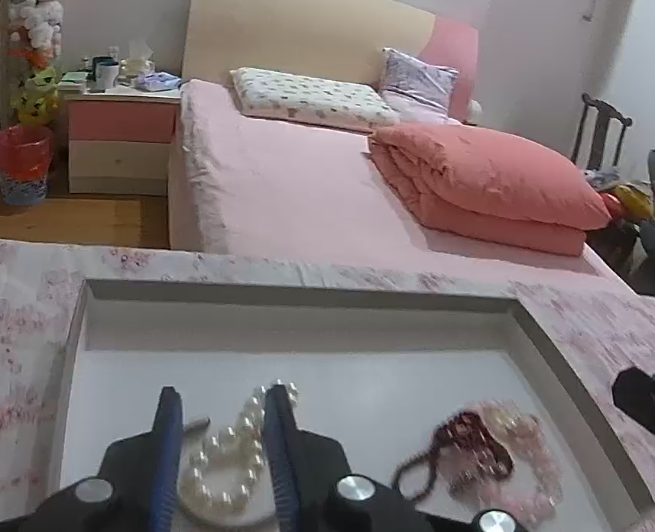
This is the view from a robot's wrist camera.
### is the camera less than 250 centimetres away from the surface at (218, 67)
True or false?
true

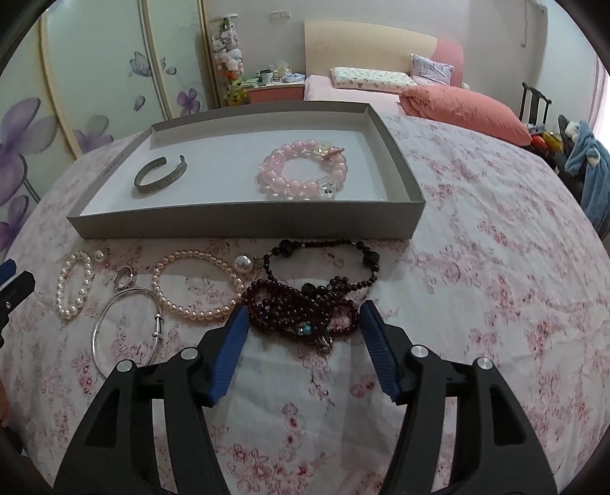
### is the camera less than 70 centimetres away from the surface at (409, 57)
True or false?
false

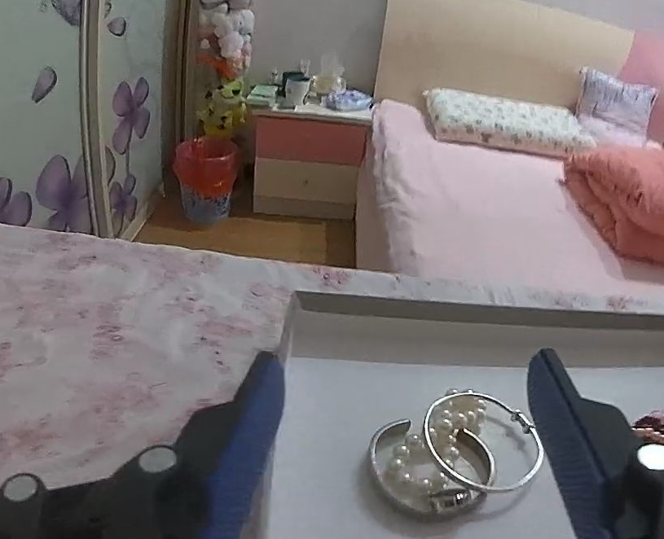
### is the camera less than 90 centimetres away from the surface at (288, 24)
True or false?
false

